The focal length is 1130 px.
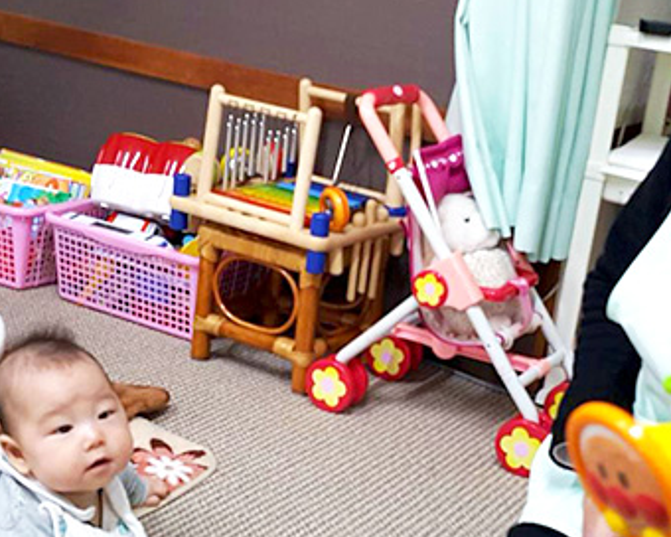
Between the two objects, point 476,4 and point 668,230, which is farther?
point 476,4

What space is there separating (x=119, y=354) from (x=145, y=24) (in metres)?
0.76

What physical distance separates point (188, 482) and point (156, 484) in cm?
5

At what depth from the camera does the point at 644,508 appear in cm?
61

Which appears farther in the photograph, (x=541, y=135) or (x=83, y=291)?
(x=83, y=291)

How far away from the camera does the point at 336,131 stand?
2.15 meters

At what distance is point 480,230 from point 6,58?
1.37 metres

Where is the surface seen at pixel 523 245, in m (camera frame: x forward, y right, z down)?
(1.69, 0.28, -0.03)

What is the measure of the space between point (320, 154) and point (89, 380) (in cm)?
103

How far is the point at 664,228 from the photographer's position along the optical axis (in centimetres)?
102

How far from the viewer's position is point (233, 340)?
204 cm

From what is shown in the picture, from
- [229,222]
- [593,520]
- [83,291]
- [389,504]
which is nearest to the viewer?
[593,520]

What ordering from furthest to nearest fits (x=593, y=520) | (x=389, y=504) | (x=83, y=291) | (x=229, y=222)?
(x=83, y=291) > (x=229, y=222) > (x=389, y=504) > (x=593, y=520)

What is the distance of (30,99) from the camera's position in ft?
8.52

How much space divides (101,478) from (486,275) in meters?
0.73

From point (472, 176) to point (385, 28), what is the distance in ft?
1.50

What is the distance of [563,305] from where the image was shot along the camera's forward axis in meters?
1.81

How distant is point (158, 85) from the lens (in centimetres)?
239

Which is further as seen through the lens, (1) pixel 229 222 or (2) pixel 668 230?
(1) pixel 229 222

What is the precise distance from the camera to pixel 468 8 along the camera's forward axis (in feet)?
5.66

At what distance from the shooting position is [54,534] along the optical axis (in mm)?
1210

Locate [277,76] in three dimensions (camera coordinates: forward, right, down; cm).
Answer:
(218, -11, -37)

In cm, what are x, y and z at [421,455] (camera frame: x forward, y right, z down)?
(174, 13, 29)
